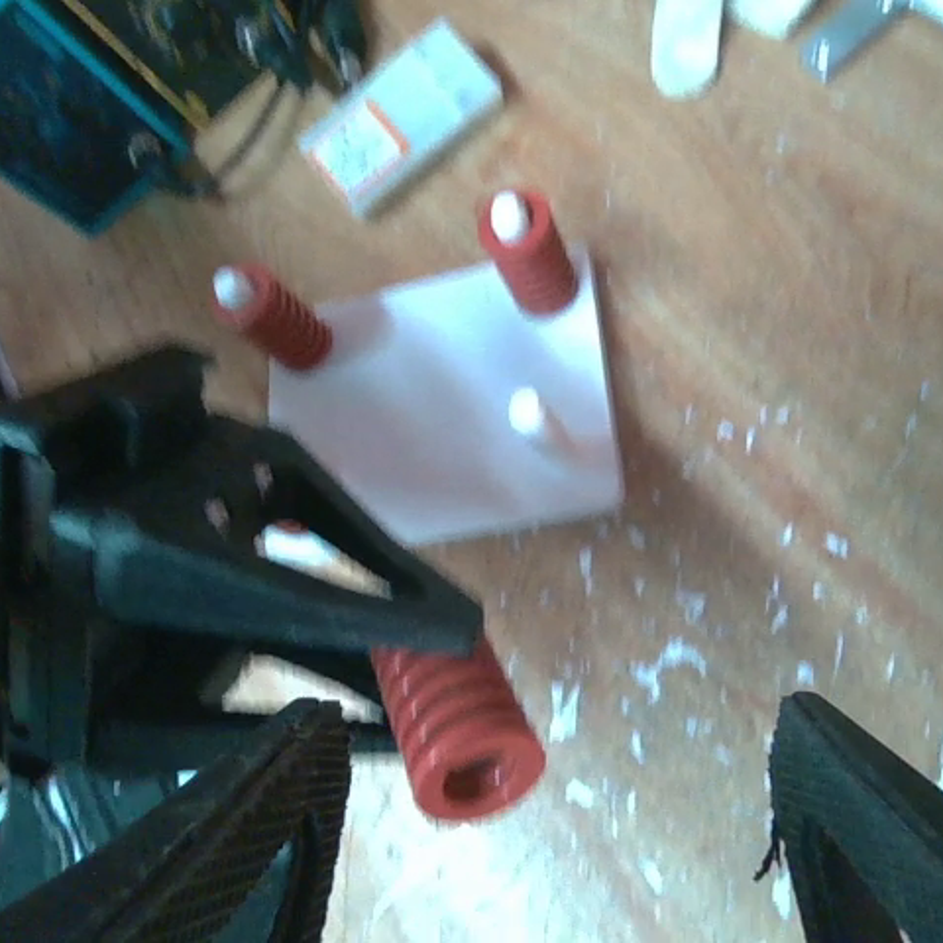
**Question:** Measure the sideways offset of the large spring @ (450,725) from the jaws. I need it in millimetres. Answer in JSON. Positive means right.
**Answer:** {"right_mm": -23}

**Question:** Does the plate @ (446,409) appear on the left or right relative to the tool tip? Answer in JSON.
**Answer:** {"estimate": "left"}

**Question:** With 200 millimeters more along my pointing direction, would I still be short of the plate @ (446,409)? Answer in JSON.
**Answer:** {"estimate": true}

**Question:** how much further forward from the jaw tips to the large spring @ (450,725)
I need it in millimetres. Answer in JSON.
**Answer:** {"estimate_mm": 48}

